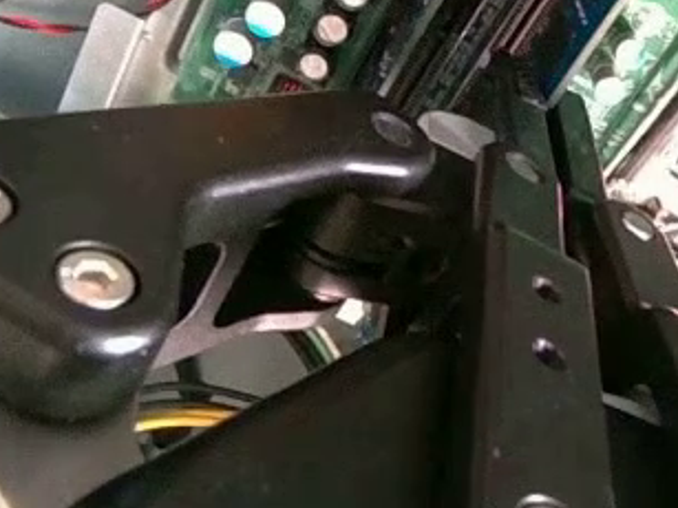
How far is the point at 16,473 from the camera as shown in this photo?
7.3cm

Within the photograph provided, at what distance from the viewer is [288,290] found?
11.8 cm

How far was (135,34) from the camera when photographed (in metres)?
0.19

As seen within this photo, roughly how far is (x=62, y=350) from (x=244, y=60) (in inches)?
4.53

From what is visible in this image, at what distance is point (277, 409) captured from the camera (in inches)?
3.14

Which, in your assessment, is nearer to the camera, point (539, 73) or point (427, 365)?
point (427, 365)

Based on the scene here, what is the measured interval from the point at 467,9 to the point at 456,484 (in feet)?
0.37

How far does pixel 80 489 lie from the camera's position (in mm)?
74

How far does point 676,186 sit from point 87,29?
13.6 cm

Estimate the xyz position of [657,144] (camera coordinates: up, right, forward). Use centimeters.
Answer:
(2.3, 6.8, 18.0)

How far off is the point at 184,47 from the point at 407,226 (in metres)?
0.10

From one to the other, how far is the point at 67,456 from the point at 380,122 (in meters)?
0.06

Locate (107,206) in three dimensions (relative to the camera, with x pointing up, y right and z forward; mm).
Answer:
(5, -21, 85)

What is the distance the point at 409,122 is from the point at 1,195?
0.188ft

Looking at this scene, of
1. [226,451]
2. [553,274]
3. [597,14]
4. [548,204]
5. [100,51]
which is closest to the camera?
[226,451]

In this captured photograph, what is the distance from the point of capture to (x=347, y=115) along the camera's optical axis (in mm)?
115

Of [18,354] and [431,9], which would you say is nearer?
[18,354]

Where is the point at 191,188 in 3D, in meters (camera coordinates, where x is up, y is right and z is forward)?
(0.007, -0.015, 0.092)

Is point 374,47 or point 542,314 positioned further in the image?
point 374,47

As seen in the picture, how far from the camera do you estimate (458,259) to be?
109mm

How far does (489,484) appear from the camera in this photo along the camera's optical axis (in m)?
0.07

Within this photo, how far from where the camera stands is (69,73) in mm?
208

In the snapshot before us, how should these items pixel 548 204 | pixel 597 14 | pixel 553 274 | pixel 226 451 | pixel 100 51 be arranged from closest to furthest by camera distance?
pixel 226 451 → pixel 553 274 → pixel 548 204 → pixel 597 14 → pixel 100 51
